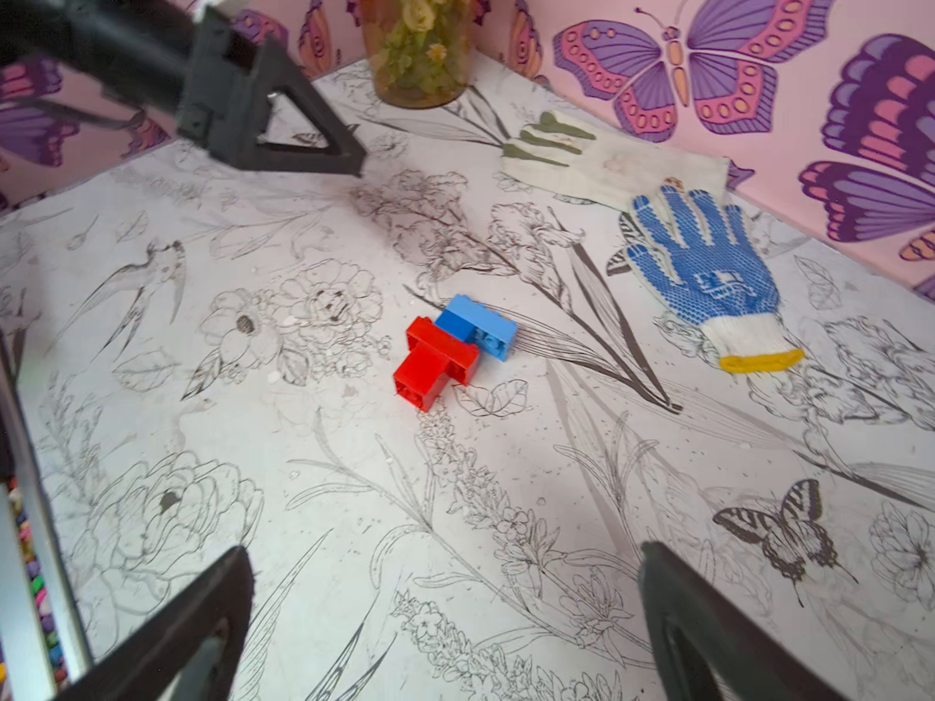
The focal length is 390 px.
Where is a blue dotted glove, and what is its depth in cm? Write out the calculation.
Position in the image: (702, 269)
Opposite edges: (662, 185), (748, 372)
Apparent size = √((748 − 662)² + (372 − 185)²) = 206 px
Physical size ≈ 21.6 cm
Distance = focal length × physical size / apparent size = 390 × 21.6 / 206 = 40.9 cm
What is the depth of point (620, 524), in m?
0.292
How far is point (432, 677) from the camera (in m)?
0.249
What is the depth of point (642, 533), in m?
0.289
